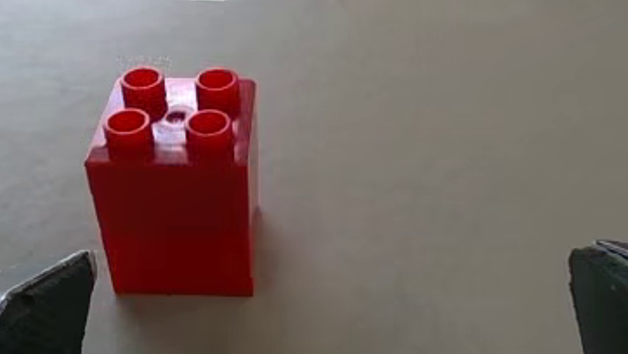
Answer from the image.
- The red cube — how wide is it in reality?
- Around 0.033m across.
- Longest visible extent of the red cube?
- I'd say 0.047m.
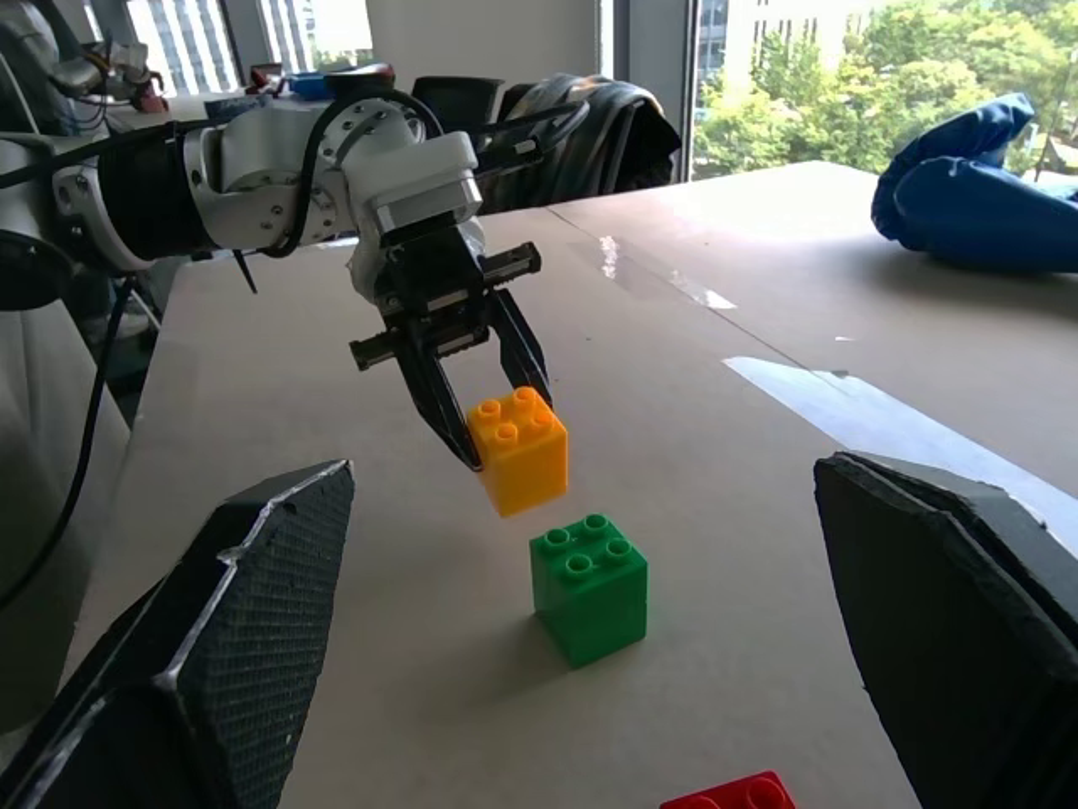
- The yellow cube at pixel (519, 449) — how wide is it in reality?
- Around 0.035m across.
